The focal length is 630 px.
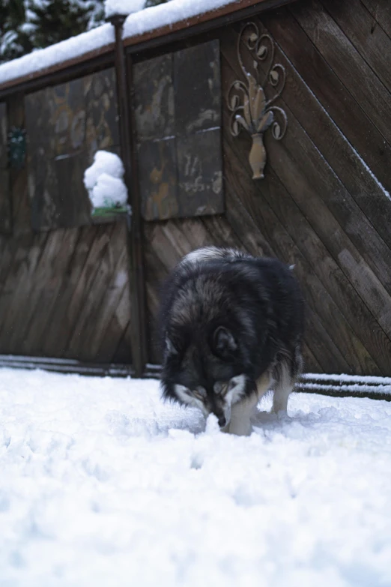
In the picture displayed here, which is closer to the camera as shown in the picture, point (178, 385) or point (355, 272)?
point (178, 385)

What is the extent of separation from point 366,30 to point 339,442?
2959 mm

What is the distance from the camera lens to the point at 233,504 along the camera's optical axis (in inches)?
91.2

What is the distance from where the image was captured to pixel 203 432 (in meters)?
3.18

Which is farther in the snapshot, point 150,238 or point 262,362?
point 150,238

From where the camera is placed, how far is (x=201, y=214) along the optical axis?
5.62 meters

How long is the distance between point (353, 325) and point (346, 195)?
0.97m

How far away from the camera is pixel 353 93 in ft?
14.9

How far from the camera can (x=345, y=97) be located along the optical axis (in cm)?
457

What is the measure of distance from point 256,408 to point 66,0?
11386 millimetres

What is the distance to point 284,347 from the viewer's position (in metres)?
3.77

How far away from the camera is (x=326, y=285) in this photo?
4.84m

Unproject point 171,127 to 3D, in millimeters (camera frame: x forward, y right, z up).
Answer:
(5770, -216, 1520)

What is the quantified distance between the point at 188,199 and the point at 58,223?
6.00 ft

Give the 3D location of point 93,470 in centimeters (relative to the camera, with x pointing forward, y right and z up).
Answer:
(273, -44, -77)

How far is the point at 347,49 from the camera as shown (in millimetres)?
4520

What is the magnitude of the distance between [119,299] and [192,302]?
10.2 ft

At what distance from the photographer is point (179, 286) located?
11.9 feet

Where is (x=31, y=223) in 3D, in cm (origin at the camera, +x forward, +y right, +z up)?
(711, -184, 78)

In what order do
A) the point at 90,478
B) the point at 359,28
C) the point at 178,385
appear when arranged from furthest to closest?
the point at 359,28
the point at 178,385
the point at 90,478

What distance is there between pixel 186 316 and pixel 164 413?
1.20m

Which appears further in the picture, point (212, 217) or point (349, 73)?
point (212, 217)

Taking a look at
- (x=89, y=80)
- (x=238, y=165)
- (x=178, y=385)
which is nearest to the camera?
(x=178, y=385)
